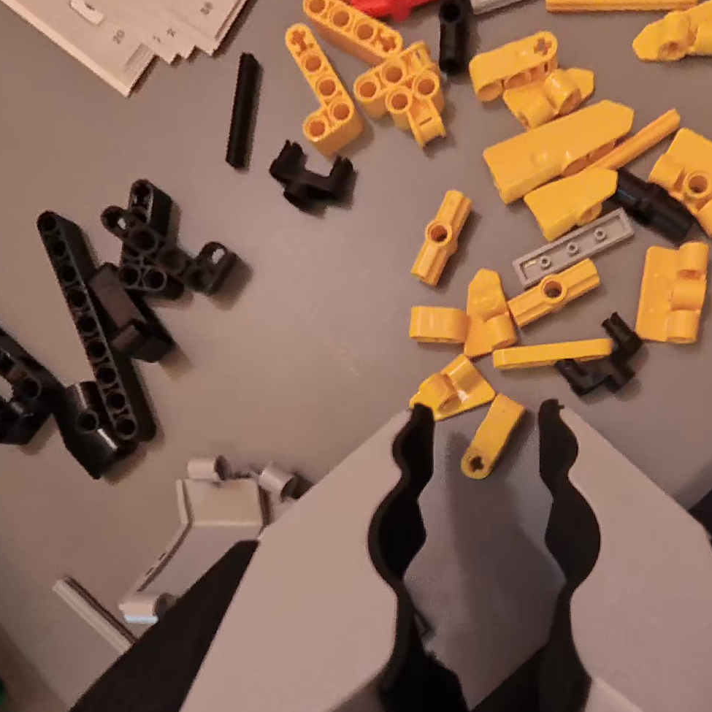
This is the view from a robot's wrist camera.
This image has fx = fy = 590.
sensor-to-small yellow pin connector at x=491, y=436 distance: 5.9 inches
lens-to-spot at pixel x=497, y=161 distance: 6.5 inches
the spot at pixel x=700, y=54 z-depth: 6.1 inches
